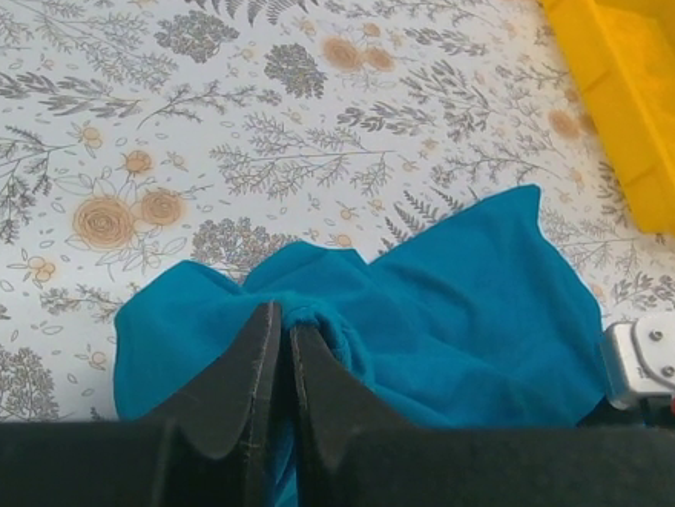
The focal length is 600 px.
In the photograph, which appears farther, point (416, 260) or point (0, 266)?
point (416, 260)

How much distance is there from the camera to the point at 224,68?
49.4 cm

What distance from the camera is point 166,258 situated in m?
0.398

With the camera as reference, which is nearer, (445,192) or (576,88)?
(445,192)

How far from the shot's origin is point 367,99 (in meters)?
0.551

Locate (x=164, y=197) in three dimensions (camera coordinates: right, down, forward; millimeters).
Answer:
(-122, -40, 417)

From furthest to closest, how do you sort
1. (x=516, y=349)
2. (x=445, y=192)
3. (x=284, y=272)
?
(x=445, y=192) → (x=516, y=349) → (x=284, y=272)

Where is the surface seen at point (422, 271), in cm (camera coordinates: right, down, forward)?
(6.5, 1.4, 47.2)

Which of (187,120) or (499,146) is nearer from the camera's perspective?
(187,120)

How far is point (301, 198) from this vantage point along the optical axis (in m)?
0.468

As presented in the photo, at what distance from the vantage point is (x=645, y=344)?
0.322 meters

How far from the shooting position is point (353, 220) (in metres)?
0.482

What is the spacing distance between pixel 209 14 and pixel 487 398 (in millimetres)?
385

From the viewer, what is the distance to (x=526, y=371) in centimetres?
48.5

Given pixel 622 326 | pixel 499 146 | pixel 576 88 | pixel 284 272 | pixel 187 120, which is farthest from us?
pixel 576 88

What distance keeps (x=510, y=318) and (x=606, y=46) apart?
348 millimetres

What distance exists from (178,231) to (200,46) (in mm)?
178

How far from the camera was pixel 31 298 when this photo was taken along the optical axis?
0.348m

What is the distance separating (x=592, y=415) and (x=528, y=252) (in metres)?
0.138

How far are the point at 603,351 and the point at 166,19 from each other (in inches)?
16.15

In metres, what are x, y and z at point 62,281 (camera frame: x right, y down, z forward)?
(-0.171, 0.018, 0.360)

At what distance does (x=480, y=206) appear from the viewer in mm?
517

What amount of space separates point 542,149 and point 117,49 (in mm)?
421
